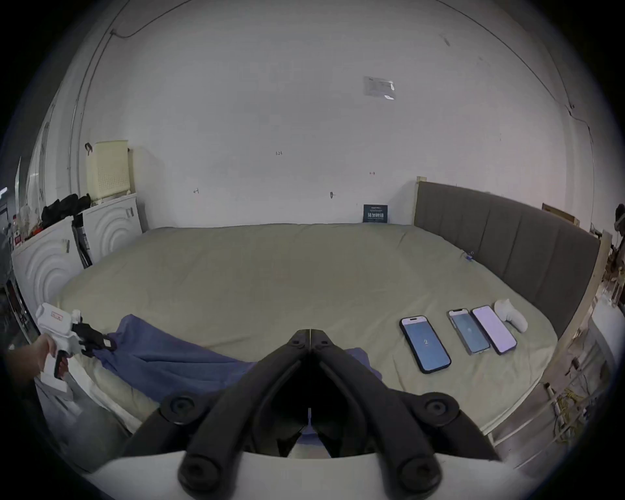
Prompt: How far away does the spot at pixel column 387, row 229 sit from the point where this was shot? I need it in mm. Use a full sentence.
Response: Along the camera's viewing axis, the spot at pixel column 387, row 229 is 1003 millimeters out.

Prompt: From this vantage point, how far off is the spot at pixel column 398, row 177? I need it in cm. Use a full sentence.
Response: Seen from the camera, the spot at pixel column 398, row 177 lies at a depth of 112.0 centimeters.

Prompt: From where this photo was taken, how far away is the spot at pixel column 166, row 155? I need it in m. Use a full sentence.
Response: Relative to the camera, the spot at pixel column 166, row 155 sits at a depth of 1.002 meters.

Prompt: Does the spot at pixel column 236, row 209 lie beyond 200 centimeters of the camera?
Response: no

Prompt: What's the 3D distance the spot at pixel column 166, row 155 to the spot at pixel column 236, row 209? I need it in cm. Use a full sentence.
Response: Measured point to point, the spot at pixel column 166, row 155 and the spot at pixel column 236, row 209 are 76.2 centimeters apart.

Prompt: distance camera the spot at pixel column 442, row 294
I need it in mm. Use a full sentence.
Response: The distance from the camera to the spot at pixel column 442, row 294 is 440 millimeters.

